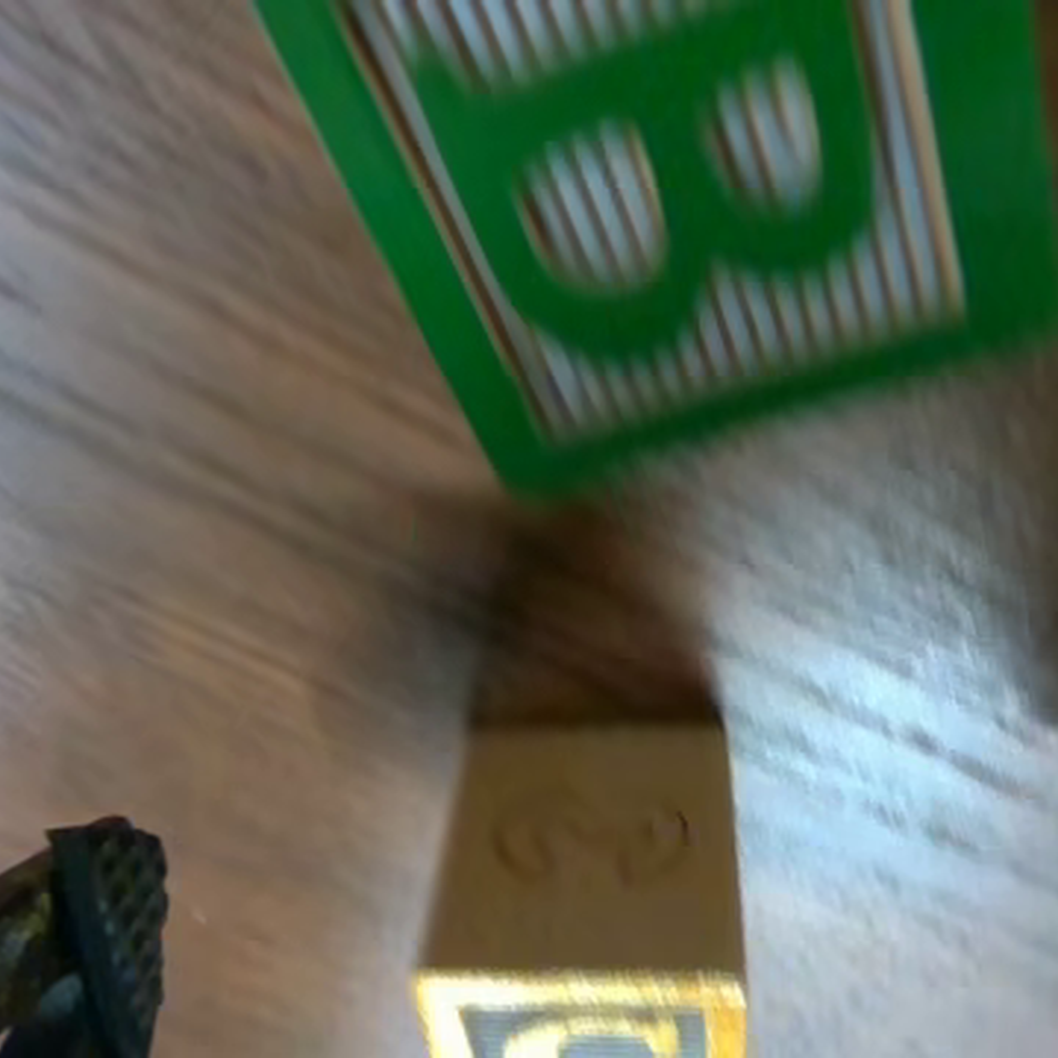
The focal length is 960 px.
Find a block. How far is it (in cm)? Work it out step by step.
Position in the image: (583, 953)
Endpoints: (439, 891), (739, 891)
Size in the image = 739 - 439 = 300 px
Actual size ≈ 2.8 cm
Distance from the camera = focal length * actual size / size in the image = 960 * 2.8 / 300 = 9.0 cm
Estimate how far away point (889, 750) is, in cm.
10.5
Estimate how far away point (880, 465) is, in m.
0.09
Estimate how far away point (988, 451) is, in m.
0.08
